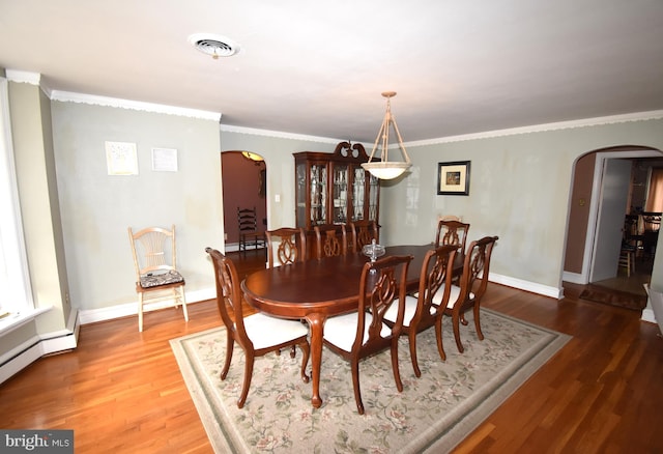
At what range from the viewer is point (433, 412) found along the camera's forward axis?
1938mm

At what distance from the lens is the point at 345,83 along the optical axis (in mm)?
2334

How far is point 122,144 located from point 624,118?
5.14m

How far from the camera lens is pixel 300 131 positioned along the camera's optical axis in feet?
14.4

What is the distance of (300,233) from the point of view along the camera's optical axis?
289cm

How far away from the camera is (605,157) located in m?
4.25

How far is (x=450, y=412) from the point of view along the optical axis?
194 cm

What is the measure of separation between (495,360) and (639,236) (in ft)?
18.2

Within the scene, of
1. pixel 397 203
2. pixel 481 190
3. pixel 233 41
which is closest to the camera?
pixel 233 41

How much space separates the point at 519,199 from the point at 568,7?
325cm

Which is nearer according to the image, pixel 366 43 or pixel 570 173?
pixel 366 43

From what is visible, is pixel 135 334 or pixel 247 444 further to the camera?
pixel 135 334

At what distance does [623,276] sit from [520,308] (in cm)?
294

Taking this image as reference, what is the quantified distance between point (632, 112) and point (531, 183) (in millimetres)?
1160

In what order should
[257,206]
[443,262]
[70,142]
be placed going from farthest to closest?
[257,206]
[70,142]
[443,262]

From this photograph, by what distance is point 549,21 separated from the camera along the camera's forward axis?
1.42m

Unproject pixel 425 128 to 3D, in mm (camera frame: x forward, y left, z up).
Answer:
(4082, -1250, 1319)

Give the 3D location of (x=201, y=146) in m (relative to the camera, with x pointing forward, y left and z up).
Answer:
(3.40, 1.44, 0.89)

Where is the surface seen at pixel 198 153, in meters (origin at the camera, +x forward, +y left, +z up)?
(3.39, 1.47, 0.81)

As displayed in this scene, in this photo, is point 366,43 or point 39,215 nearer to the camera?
point 366,43

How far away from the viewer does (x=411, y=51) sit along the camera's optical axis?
1769 mm

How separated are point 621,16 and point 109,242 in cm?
405

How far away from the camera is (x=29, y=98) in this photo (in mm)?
2258
